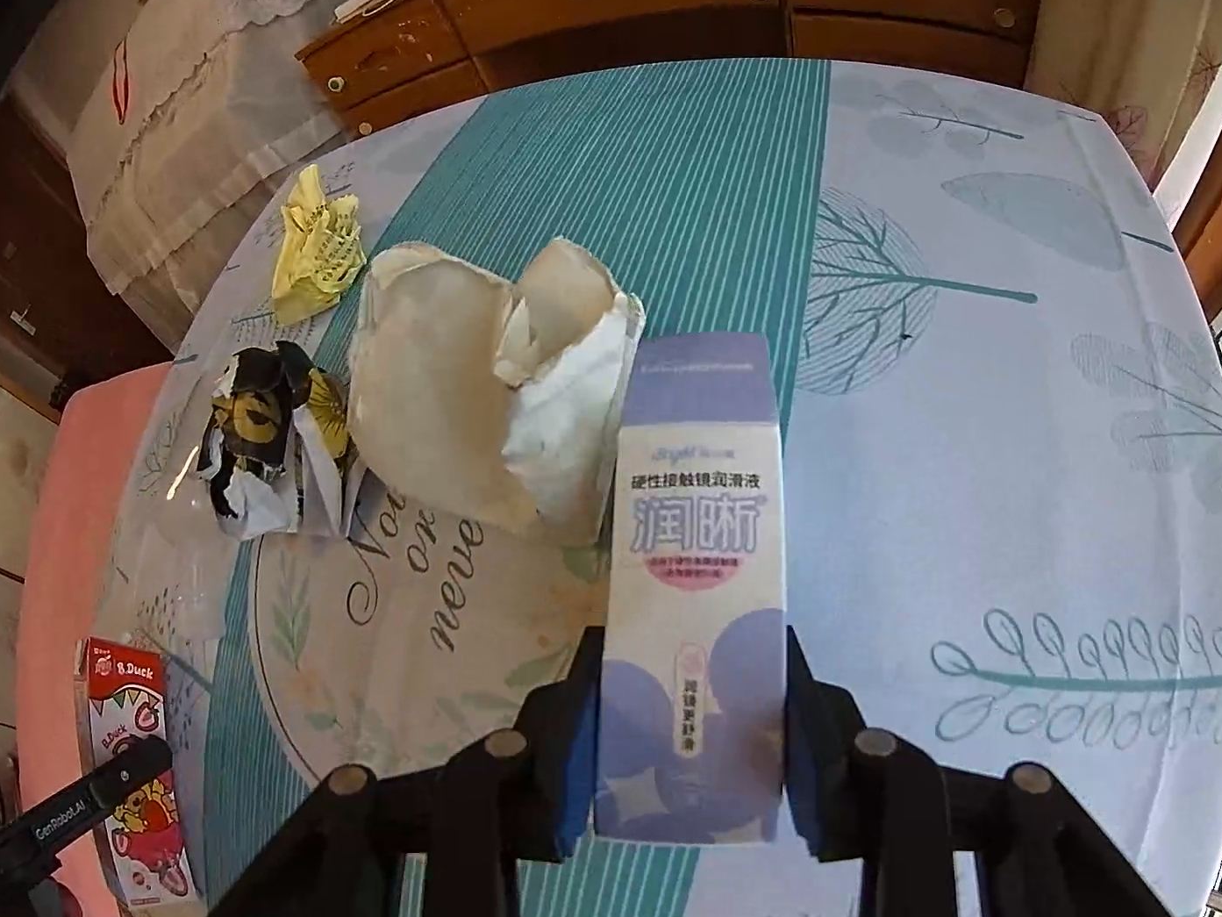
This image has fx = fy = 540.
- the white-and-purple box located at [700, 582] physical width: 3.3 cm
